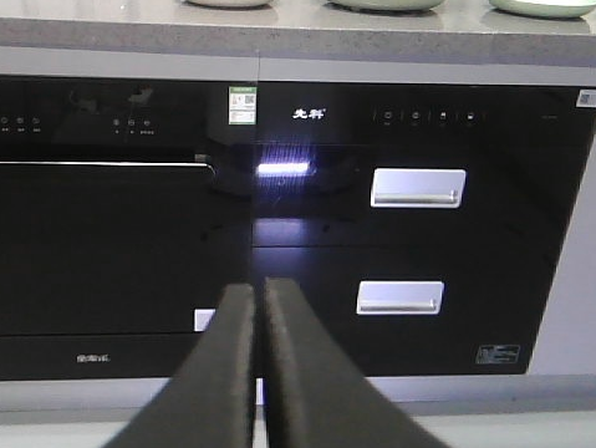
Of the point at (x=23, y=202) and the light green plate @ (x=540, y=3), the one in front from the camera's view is the point at (x=23, y=202).
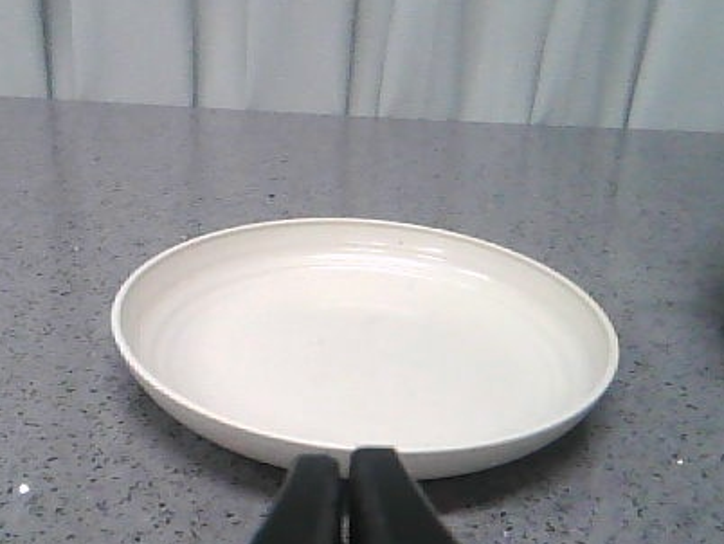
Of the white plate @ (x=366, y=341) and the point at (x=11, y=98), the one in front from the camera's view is the white plate @ (x=366, y=341).
